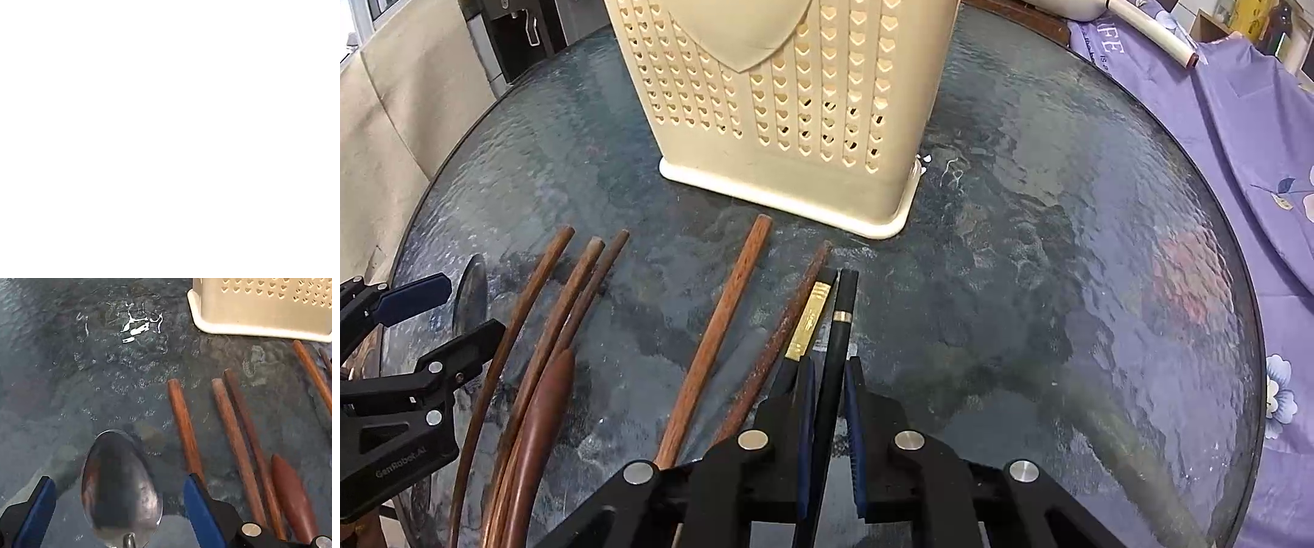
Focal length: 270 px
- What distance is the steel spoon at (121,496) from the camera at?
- Its depth is about 11.3 cm.
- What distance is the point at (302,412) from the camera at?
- Its depth is about 16.1 cm.
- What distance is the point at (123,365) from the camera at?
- Its depth is about 17.5 cm.
